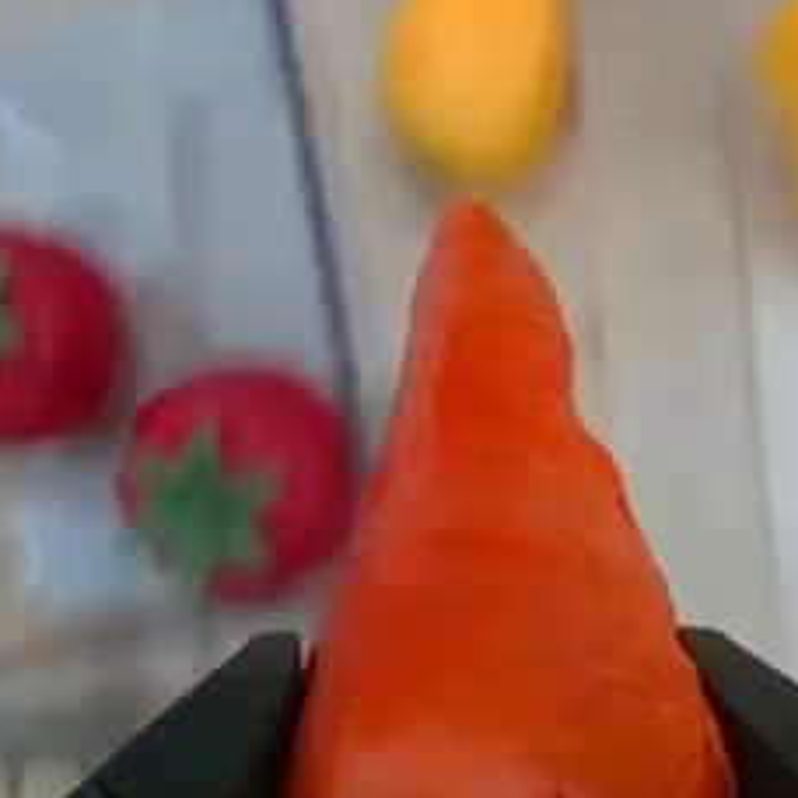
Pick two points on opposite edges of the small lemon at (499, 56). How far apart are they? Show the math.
Physical size ≈ 5.0 cm
Edges: (386, 56), (568, 56)
Size in the image = 568 - 386 = 182 px
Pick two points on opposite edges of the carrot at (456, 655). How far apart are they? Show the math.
Physical size ≈ 3.1 cm
Edges: (318, 649), (692, 667)
Size in the image = √((692 - 318)² + (667 - 649)²) = 374 px
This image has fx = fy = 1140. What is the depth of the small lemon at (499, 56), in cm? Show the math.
Distance = focal length · physical size / size in the image = 1140 · 5.0 / 182 = 31.3 cm
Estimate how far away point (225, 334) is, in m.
0.364
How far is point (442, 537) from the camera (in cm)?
10.2
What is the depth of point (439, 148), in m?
0.313
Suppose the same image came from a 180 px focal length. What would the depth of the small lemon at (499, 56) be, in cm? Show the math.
Distance = focal length · physical size / size in the image = 180 · 5.0 / 182 = 4.9 cm
